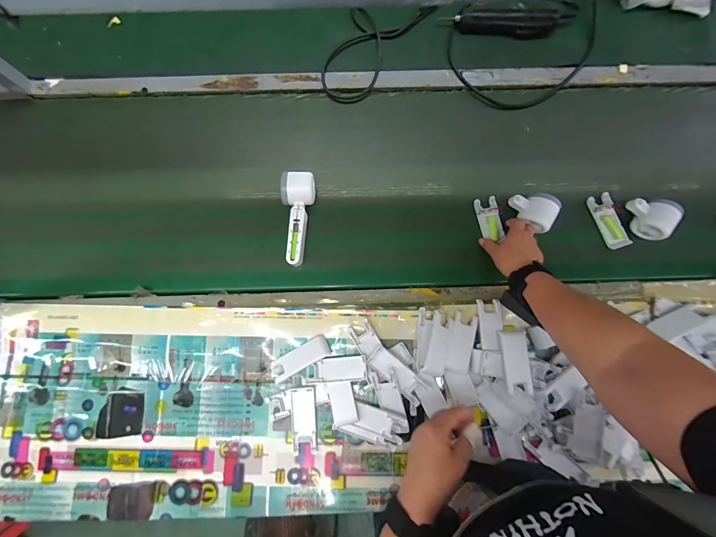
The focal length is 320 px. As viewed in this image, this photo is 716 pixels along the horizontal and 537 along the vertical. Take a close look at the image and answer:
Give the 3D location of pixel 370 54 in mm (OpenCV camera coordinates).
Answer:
(24, -417, 616)

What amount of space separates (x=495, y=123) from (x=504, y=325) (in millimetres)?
403

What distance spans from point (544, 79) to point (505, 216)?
0.306 metres

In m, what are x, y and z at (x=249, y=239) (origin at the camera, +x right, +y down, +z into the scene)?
(-0.208, -0.054, 0.603)

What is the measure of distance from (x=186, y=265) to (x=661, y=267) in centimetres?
88.4

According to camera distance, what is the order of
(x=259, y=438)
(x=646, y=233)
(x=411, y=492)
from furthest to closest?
(x=646, y=233)
(x=259, y=438)
(x=411, y=492)

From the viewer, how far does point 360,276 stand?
0.603 metres

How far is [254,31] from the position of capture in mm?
641

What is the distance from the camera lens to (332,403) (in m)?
0.513

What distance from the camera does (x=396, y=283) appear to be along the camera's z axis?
598 mm

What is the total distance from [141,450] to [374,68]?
0.805m

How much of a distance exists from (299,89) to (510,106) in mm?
426

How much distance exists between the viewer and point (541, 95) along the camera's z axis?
638 mm

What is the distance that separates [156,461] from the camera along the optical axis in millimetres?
511

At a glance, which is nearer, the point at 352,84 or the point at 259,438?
the point at 259,438

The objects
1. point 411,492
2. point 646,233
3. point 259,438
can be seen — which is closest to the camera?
point 411,492

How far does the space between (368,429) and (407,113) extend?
594 mm

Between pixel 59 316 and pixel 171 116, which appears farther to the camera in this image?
pixel 171 116

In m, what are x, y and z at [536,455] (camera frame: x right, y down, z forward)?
(0.288, 0.301, 0.509)

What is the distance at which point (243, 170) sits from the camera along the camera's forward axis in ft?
2.063

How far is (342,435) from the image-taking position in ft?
1.714

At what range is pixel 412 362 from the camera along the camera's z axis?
532 millimetres

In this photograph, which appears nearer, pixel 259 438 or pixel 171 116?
pixel 259 438
